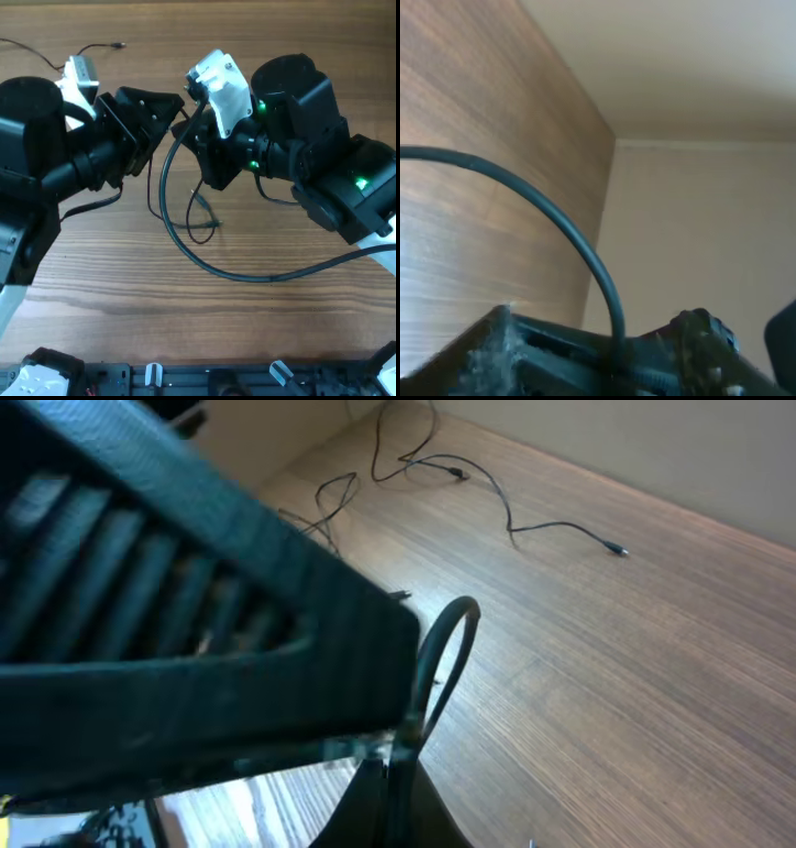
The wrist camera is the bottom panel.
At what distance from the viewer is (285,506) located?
2.446 ft

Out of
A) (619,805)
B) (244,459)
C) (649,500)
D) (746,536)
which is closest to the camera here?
(619,805)

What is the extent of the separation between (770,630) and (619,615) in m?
0.136

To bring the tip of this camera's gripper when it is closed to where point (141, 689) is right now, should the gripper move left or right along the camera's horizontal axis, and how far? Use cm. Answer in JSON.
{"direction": "left", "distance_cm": 2.6}

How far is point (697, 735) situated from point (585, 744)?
9.7 cm

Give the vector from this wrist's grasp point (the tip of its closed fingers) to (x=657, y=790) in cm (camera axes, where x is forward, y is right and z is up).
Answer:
(26.2, 23.5, -11.5)

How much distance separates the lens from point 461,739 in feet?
1.406

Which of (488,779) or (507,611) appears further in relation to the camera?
(507,611)

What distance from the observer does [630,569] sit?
482mm

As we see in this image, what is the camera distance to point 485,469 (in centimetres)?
65.1

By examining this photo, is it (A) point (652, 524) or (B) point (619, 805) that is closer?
(B) point (619, 805)

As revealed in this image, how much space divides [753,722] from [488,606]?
0.278 meters

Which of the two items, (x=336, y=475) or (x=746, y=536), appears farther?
(x=336, y=475)

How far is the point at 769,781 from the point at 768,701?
0.075m

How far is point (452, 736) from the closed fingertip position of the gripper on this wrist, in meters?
0.355

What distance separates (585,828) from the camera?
1.168ft

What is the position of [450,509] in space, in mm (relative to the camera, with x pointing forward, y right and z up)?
(622, 86, 174)

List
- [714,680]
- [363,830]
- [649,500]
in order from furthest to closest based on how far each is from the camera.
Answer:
[649,500] → [714,680] → [363,830]

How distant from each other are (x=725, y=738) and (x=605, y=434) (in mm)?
396

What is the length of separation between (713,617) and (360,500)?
0.523 metres

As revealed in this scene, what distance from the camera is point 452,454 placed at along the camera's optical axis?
694 mm

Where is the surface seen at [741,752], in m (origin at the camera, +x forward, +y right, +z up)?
(0.355, 0.309, -0.115)

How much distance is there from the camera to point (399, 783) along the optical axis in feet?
0.245

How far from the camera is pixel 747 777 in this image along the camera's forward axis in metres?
0.344

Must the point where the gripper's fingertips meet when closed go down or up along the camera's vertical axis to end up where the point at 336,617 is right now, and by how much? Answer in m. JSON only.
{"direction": "up", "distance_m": 0.035}

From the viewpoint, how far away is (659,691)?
40.0 centimetres

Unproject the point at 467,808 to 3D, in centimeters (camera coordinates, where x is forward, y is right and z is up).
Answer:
(39.1, 7.1, -18.0)
